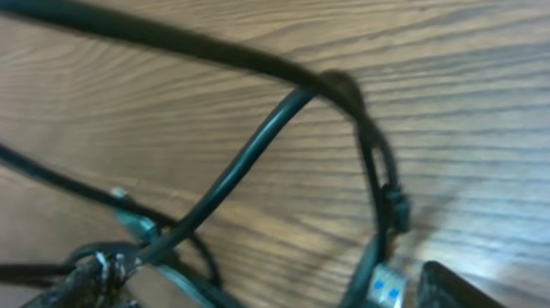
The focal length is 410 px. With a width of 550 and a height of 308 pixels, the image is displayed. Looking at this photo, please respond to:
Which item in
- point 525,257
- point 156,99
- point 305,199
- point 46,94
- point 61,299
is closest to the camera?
point 61,299

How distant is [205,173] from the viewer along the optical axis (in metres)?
0.266

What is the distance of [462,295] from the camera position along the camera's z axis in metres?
0.076

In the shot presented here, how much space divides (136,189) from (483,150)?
8.79 inches

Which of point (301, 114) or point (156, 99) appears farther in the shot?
point (156, 99)

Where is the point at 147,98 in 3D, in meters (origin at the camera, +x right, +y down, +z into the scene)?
(-0.099, -0.044, 0.320)

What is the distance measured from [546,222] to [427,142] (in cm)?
5.8

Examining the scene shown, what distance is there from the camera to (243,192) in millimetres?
246

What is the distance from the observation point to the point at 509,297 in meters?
0.165

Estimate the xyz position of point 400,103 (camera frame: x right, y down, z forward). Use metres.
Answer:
(0.065, -0.026, 0.211)

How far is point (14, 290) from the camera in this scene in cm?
33.7

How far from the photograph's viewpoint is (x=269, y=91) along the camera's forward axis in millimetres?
258

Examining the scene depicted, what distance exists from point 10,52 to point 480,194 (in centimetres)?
52.8

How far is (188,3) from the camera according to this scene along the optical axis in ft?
1.081

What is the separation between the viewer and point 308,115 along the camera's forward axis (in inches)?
9.37

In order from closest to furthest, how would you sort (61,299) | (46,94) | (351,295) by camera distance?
(61,299)
(351,295)
(46,94)

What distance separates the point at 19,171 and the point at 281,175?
28.8cm

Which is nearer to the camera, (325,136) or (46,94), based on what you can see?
(325,136)

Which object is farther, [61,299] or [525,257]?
[525,257]

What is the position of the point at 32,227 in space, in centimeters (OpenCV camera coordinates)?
(-20.4, 6.2, 34.9)

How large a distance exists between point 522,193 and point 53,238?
32.3 centimetres

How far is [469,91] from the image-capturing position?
0.194 m

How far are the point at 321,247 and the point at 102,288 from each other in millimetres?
143
